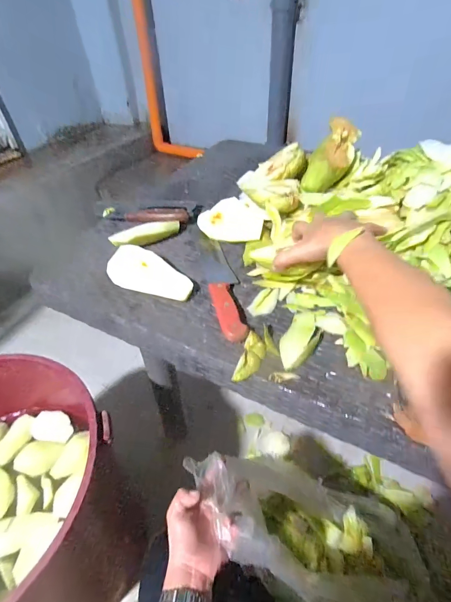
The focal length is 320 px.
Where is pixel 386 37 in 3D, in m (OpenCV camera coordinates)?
(0.582, -0.952, 1.151)

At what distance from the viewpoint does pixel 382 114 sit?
4.241ft

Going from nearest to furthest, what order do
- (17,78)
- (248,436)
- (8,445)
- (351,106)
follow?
(8,445) < (248,436) < (351,106) < (17,78)

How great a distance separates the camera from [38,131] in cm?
167.7

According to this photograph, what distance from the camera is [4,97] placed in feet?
4.99

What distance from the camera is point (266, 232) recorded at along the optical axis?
1.887 ft

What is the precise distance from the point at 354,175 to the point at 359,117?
101.7 centimetres

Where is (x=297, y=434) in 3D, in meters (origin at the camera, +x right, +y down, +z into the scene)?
(0.230, 0.423, 1.008)

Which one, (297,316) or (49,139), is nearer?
(297,316)

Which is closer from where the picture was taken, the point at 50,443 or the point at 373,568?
the point at 373,568

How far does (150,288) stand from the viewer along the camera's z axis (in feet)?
1.58

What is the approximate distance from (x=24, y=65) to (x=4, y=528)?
190.1 cm

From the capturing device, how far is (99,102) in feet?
5.92

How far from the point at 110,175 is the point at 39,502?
1430 millimetres

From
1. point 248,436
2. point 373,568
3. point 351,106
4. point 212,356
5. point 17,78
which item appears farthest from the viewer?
point 17,78

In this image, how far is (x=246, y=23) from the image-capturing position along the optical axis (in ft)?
4.87

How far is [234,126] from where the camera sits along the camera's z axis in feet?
5.87

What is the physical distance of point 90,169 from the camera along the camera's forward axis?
5.372 feet

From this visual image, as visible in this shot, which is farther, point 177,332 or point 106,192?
point 106,192

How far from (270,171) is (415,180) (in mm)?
256

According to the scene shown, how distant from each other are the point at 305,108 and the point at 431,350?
1.52 meters

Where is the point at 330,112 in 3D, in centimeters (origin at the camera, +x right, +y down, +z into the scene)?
(46.5, -83.3, 140.2)

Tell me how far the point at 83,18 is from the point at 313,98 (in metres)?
1.21
